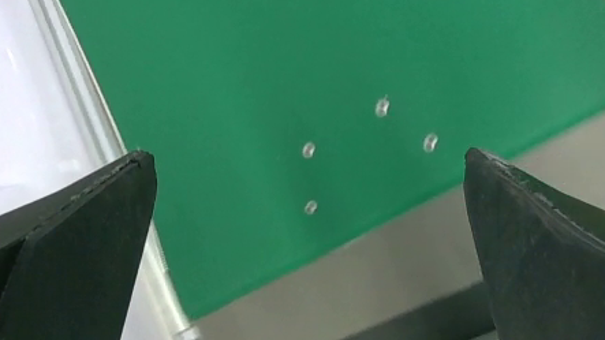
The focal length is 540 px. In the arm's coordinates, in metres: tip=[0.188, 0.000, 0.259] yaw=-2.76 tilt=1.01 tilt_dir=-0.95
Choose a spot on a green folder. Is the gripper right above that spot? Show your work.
Green folder: pixel (346, 4)
Spot straight below the gripper: (415, 153)
Offset right in the image ≈ -0.041 m
Offset up in the image ≈ 0.092 m
Image right, in the arm's axes = (cos(yaw), sin(yaw)) = (cos(-2.76), sin(-2.76)) = (-0.928, -0.372)
Image up, in the arm's axes = (-sin(yaw), cos(yaw)) = (0.372, -0.928)
Move = offset right * image right + offset up * image up = -0.041 * (-0.928, -0.372) + 0.092 * (0.372, -0.928) = (0.072, -0.070) m
Goal = tip + move = (0.188, 0.000) + (0.072, -0.070) = (0.260, -0.070) m
Length of the move = sqrt(0.072^2 + (-0.070)^2) = 0.100 m
Lined up (within 0.02 m)? 0.100 >= 0.02, so no
